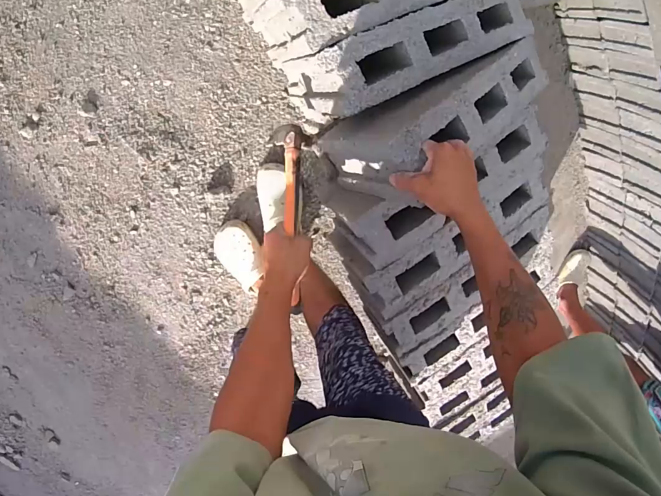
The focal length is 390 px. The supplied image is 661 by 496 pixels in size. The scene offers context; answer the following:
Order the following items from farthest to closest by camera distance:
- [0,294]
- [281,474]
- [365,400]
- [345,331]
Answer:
[0,294] → [345,331] → [365,400] → [281,474]

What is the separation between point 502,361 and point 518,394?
1.80 inches

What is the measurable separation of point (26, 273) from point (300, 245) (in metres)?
0.854

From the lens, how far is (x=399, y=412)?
572 millimetres

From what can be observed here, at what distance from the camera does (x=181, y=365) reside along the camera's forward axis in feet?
3.579

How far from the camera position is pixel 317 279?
2.489 ft

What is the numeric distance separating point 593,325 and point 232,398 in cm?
155.0

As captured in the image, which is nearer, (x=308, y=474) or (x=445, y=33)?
(x=308, y=474)

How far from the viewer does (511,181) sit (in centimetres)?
60.4

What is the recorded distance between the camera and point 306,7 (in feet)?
1.382

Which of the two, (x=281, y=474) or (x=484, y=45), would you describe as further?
(x=484, y=45)

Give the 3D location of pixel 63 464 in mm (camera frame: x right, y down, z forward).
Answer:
(-1075, 882, 1108)

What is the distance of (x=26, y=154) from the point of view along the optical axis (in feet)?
2.388

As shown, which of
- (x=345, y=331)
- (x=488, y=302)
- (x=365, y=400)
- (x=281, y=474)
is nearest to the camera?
(x=281, y=474)

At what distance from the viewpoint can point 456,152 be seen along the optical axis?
428 millimetres

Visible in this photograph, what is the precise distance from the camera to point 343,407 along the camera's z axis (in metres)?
0.561

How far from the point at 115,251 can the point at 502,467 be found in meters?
0.985

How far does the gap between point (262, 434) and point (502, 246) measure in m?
0.317

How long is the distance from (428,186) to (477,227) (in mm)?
77

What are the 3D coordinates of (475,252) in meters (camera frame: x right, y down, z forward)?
(0.156, 0.002, 0.391)

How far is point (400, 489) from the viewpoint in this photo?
235 mm

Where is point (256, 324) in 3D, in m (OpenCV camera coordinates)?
(-0.092, 0.096, 0.470)
